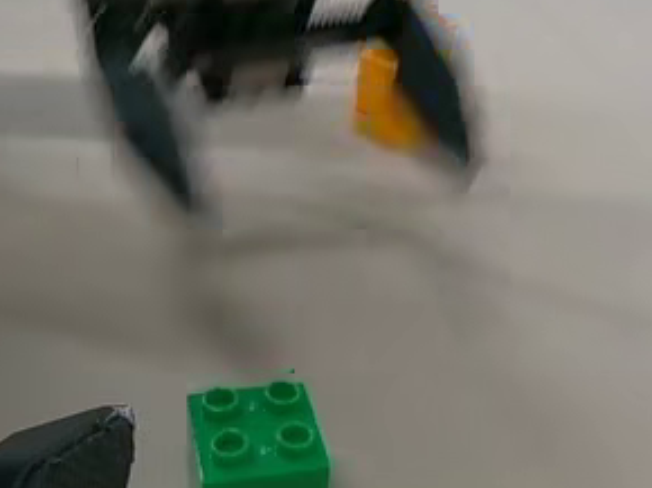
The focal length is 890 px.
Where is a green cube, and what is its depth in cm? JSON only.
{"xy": [259, 448], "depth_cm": 20.8}
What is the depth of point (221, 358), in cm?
28.2
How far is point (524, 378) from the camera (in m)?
0.291
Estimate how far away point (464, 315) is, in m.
0.315
